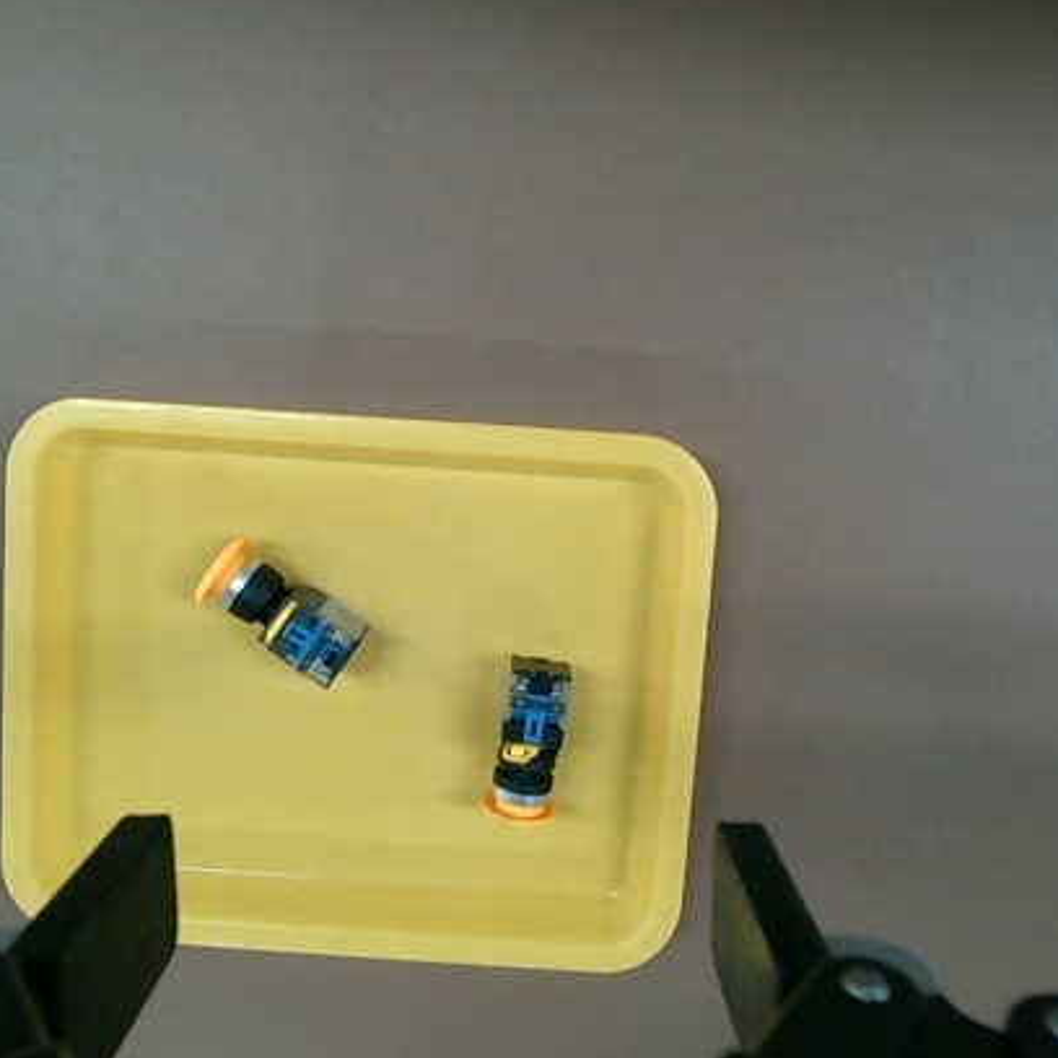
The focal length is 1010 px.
The tray seen at (333, 823) has a width of 13.0 inches.
The yellow-orange cap seen at (234, 556) and the tray seen at (333, 823) are 5.7 inches apart.
The depth of the yellow-orange cap seen at (234, 556) is 19.1 inches.
